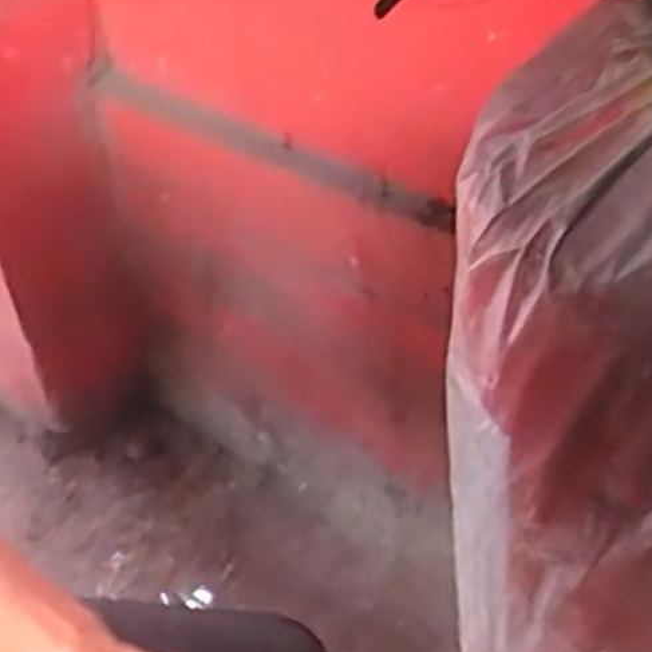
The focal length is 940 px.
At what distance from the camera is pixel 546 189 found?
0.24 metres

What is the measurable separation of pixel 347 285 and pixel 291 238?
0.153 feet

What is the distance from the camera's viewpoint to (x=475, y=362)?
0.898 feet

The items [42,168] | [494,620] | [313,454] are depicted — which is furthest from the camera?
[313,454]

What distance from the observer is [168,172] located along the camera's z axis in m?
0.63

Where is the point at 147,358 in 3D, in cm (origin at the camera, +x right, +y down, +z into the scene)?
(-13.7, 2.5, 74.5)

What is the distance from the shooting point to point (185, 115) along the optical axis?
60.2cm

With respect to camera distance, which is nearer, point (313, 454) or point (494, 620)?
point (494, 620)

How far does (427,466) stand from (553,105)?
408 millimetres

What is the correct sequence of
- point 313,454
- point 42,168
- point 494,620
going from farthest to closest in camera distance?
point 313,454, point 42,168, point 494,620

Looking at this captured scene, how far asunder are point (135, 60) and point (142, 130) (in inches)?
1.73

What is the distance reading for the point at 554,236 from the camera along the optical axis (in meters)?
0.23

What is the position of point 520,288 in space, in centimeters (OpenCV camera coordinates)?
(5.1, -1.0, 24.3)

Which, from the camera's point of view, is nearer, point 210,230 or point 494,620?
point 494,620

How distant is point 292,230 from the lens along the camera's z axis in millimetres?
587

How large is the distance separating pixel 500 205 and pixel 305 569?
47.7cm

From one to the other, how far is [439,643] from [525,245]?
437 millimetres

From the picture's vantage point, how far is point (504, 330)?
0.25 metres

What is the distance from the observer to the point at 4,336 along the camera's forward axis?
0.69 m

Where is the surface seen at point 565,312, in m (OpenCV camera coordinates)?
(0.061, -0.003, 0.233)

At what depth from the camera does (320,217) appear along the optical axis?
1.851 feet

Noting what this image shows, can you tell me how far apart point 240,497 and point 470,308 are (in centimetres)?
48.7
